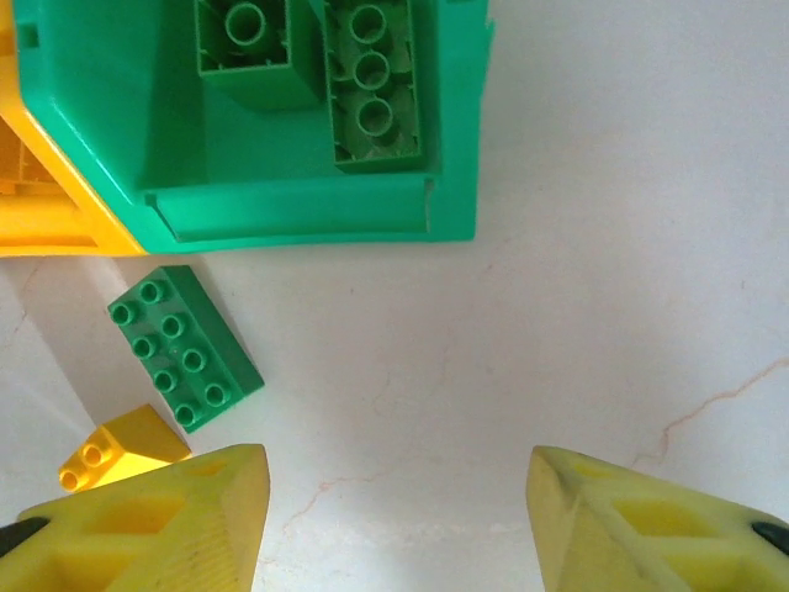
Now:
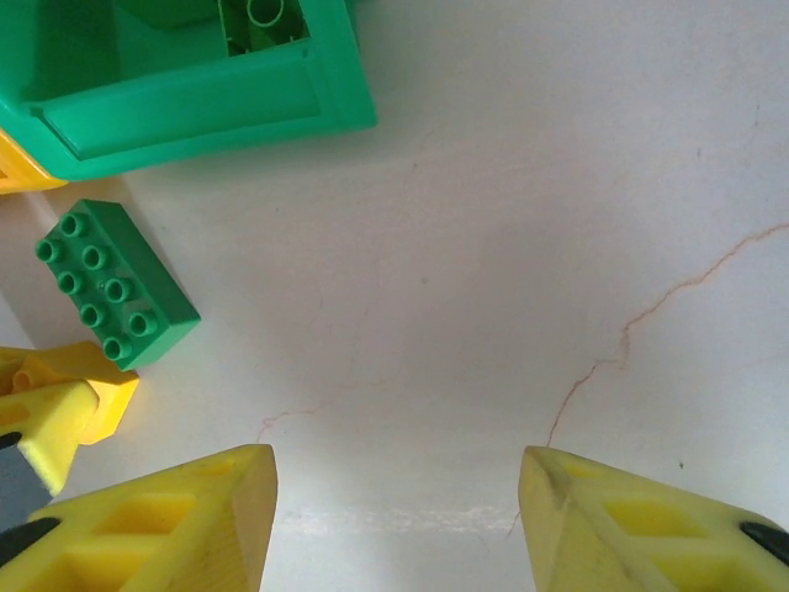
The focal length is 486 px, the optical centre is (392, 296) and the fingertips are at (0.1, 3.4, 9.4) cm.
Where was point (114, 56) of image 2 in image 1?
[200, 127]
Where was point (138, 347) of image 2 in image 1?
[209, 414]
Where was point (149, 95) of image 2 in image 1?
[263, 197]
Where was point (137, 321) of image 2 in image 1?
[214, 391]
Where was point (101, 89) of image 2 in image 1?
[216, 186]
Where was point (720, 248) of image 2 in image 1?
[755, 368]
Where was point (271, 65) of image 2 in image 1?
[388, 187]
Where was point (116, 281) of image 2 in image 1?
[194, 351]
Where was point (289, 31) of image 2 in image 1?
[392, 139]
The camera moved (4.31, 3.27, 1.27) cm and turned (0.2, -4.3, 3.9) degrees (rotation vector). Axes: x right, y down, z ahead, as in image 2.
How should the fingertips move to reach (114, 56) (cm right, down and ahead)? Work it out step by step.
In image 1: (200, 127)
Lens distortion: small
Without the rotation = (200, 127) rotated by (-0.2, 4.3, -3.9) degrees = (231, 145)
Disparity in x = 231 - 114 = 117 px
Pixels from centre = 231 - 392 = -161 px
Depth = (focal length * move right - pixels from centre * move ahead) / disparity = (486 * 4.31 - (-161) * 1.27) / 117 = (2094.66 - (-204.47)) / 117 = 2299.13 / 117 = 19.7 cm
Right of the camera ~ -11.5 cm
Down from the camera ~ -9.8 cm
Offset = (right, down, depth) - fingertips = (-11.5, -9.8, 19.7) - (0.1, 3.4, 9.4) = (-11.6, -13.2, 10.3) cm
Would closing now pinch that exact spot? no
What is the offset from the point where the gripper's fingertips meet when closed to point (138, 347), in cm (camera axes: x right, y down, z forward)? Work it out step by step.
In image 1: (209, 414)
Lens distortion: small
Without the rotation = (209, 414) rotated by (-0.2, 4.3, -3.9) degrees = (258, 424)
Disparity in x = 258 - 138 = 120 px
Pixels from centre = 258 - 392 = -134 px
Depth = (focal length * move right - pixels from centre * move ahead) / disparity = (486 * 4.31 - (-134) * 1.27) / 120 = (2094.66 - (-170.18)) / 120 = 2264.84 / 120 = 18.9 cm
Right of the camera = (x - centre x) * depth / focal length = (138 - 392) * 18.9 / 486 = -9.9 cm
Down from the camera = (y - centre y) * depth / focal length = (347 - 296) * 18.9 / 486 = 2.0 cm
Offset = (right, down, depth) - fingertips = (-9.9, 2.0, 18.9) - (0.1, 3.4, 9.4) = (-10.0, -1.4, 9.5) cm
Would closing now pinch that exact spot? no
